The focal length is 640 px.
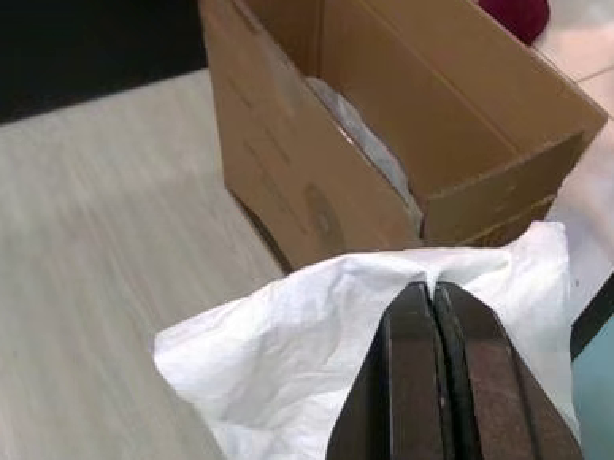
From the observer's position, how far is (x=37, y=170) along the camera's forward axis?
0.989 m

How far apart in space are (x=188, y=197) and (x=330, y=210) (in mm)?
386

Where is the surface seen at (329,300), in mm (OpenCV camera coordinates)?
(5, 14, 126)

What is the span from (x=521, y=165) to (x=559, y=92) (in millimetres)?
91

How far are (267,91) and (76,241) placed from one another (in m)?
0.409

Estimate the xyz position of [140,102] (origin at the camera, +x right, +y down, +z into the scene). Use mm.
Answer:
(-267, -207, 1086)

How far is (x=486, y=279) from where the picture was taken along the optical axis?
0.397 feet

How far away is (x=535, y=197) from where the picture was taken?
22.44 inches

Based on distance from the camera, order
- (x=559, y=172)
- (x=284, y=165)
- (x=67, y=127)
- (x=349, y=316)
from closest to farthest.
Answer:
(x=349, y=316), (x=559, y=172), (x=284, y=165), (x=67, y=127)

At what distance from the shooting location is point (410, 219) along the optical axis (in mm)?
493

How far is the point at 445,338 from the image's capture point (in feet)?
0.282

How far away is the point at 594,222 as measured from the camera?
0.954 m

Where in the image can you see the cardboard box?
(364, 83)

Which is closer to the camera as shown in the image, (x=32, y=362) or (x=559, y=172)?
(x=559, y=172)

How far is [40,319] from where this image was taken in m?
0.856

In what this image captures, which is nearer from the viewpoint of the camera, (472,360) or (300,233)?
(472,360)

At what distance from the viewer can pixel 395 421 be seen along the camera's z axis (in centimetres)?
7.4

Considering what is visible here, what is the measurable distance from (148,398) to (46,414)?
0.356 ft
